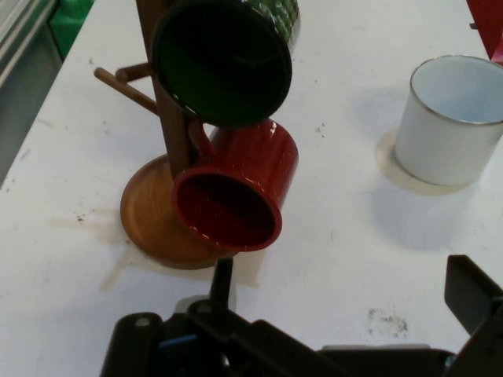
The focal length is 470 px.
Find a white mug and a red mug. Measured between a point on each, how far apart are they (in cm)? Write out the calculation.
White mug: at (451, 127), depth ≈ 45.3 cm
Red mug: at (228, 198), depth ≈ 46.1 cm
Difference in the image plane ≈ 22.2 cm
Depth difference = 46.1 − 45.3 = 0.8 cm
Straight-line distance = √(difference in the image plane² + depth difference²) = √(22.2² + 0.8²) = 22.2 cm
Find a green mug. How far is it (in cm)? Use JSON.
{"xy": [222, 58], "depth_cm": 36.0}
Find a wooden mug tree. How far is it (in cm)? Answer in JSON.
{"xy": [152, 227], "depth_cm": 47.9}
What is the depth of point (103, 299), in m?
0.446
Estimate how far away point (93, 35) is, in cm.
71.9
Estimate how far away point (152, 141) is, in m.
0.576
